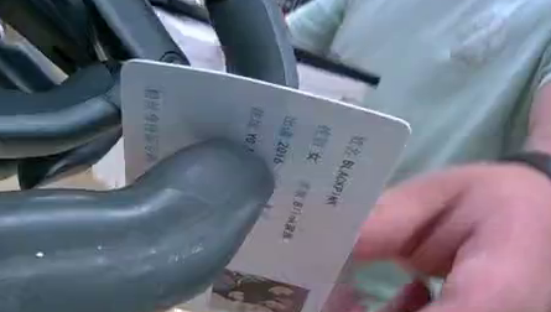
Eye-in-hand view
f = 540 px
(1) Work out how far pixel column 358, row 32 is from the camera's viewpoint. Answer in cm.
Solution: 76.6 cm
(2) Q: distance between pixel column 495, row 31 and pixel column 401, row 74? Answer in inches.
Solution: 4.6 in
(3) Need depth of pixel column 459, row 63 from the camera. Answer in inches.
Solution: 25.5 in
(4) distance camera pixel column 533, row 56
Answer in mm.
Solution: 600 mm
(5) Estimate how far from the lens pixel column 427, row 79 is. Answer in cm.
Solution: 67.1 cm
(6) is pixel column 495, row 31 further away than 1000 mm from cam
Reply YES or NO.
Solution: NO
